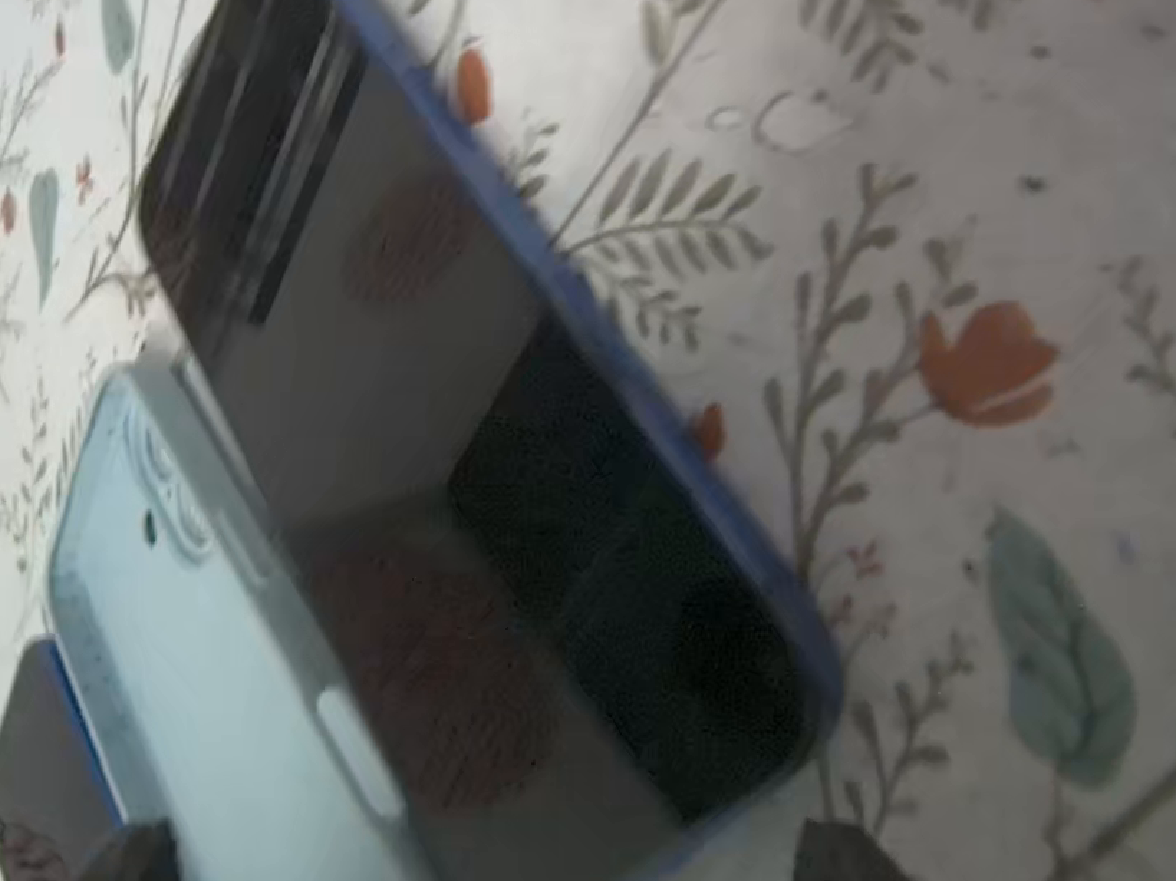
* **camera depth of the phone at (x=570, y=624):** 12.5 cm
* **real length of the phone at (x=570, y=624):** 14.9 cm
